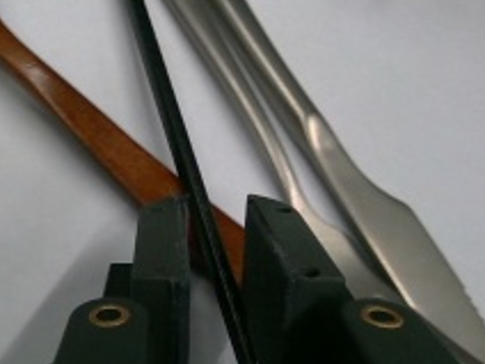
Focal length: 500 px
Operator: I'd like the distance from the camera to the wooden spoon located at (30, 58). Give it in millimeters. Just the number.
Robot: 123
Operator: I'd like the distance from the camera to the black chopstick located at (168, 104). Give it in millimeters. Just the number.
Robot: 137
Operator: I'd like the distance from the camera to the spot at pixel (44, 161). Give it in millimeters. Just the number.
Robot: 121
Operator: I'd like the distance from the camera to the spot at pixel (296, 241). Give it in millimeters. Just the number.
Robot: 84
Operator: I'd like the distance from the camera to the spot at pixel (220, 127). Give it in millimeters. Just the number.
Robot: 145
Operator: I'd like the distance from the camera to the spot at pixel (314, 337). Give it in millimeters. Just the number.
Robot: 73
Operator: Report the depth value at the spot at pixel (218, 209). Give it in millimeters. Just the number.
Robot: 109
